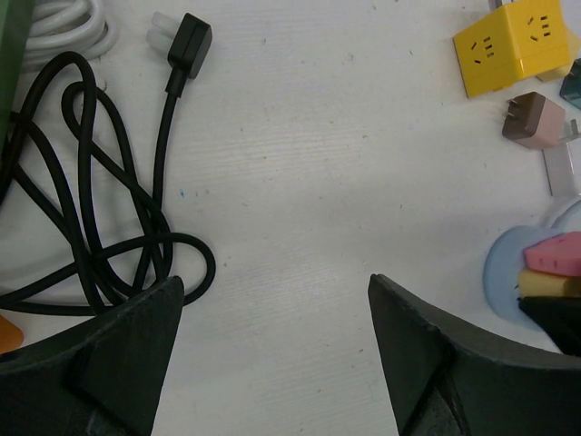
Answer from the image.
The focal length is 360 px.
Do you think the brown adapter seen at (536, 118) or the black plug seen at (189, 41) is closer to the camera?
The black plug
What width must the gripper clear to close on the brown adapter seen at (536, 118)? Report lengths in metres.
About 0.054 m
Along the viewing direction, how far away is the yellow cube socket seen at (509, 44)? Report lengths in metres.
About 0.276 m
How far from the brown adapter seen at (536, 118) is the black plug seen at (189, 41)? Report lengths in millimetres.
About 308 mm
